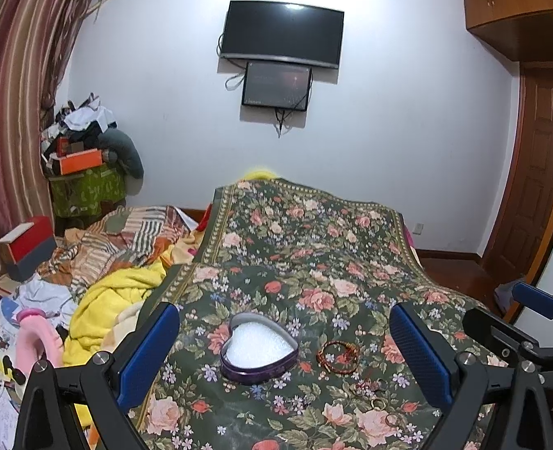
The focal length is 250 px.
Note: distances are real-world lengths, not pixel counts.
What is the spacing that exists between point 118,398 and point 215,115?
1.630 meters

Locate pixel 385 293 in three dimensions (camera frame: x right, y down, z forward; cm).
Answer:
(20.1, 12.6, 42.1)

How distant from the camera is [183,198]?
1.676 m

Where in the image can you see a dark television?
(282, 34)

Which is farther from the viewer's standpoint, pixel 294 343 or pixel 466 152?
pixel 466 152

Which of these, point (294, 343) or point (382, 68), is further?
point (382, 68)

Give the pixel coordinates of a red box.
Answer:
(28, 244)

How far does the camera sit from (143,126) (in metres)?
1.454

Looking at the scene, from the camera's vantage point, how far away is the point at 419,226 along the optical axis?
1.768 m

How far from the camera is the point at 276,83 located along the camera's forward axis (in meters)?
1.317

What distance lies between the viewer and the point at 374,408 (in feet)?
0.757

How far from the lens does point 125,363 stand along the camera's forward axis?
0.201 ft

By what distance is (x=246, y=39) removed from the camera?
1.216m

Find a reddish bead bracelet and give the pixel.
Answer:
(339,357)

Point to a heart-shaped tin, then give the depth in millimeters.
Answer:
(258, 348), 291 millimeters

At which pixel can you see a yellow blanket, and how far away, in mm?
(112,301), 396 mm

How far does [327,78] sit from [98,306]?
160.1 cm

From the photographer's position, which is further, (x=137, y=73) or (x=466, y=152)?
(x=466, y=152)

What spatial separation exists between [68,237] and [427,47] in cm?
234.5

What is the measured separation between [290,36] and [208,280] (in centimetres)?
147.4

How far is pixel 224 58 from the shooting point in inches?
51.62

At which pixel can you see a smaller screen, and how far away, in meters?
(276,86), 1.326 meters

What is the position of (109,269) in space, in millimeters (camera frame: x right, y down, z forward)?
(-525, 134, 656)
